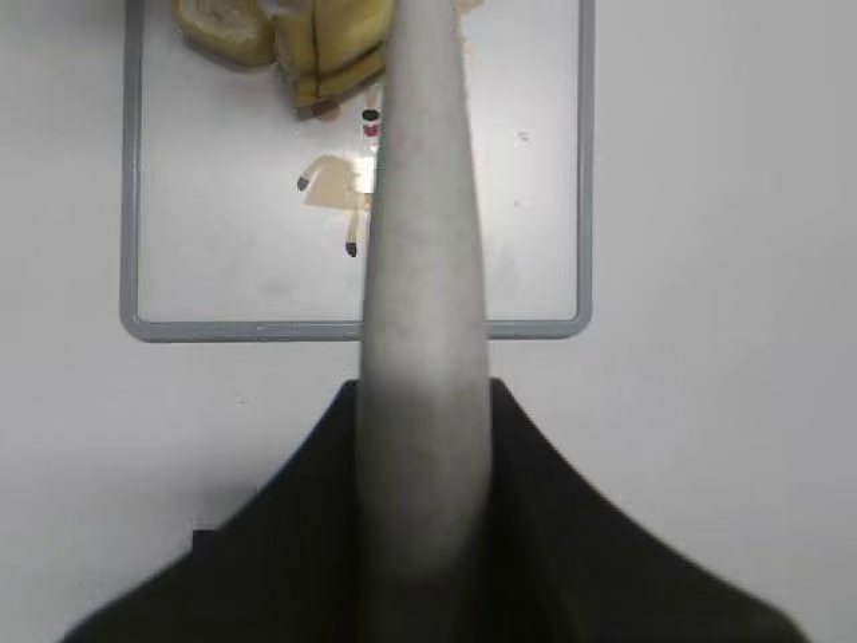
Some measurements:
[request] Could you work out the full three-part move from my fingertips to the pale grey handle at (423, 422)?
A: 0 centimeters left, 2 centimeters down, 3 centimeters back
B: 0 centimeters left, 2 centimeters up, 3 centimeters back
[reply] B
